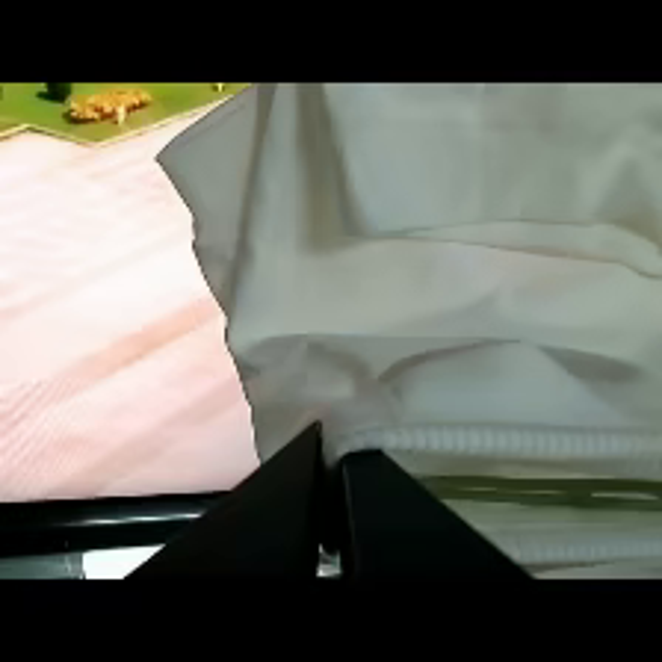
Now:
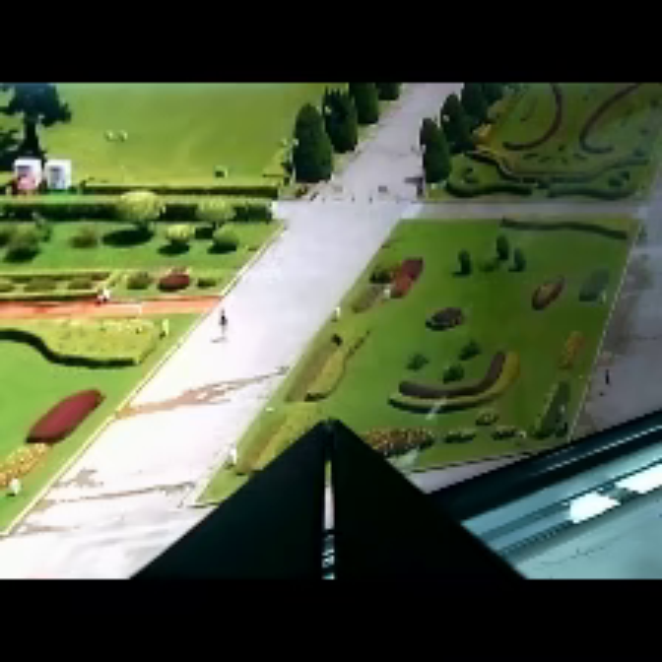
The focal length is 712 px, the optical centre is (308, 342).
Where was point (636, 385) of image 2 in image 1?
out of view
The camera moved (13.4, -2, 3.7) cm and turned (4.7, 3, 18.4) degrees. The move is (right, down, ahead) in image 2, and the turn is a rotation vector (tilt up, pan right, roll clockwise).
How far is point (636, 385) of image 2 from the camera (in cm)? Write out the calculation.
Same point in image 1: out of view, so can't triangulate
Depth by eye ≈ 58.1 cm
